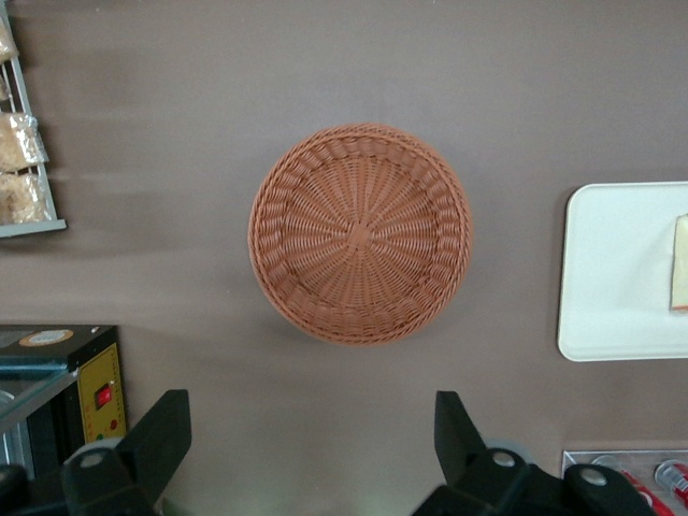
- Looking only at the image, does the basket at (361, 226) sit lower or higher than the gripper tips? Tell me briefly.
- The basket at (361, 226) is higher in the image.
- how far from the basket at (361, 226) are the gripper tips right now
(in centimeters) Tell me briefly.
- approx 43.5 centimetres
